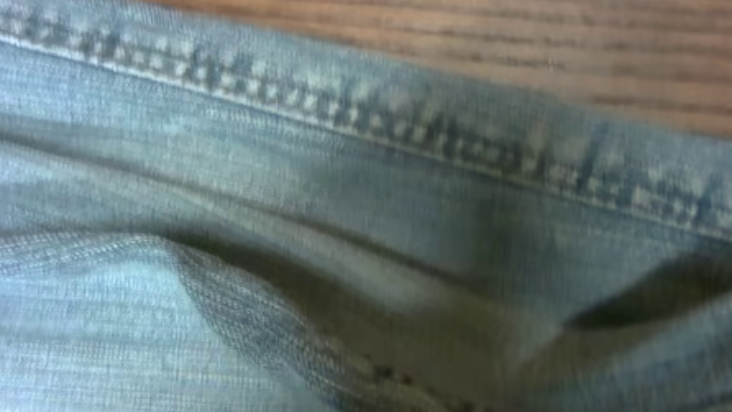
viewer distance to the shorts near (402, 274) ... 4.4 in.
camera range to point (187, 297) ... 4.5 in.
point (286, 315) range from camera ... 4.3 in.
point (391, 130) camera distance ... 4.4 in.
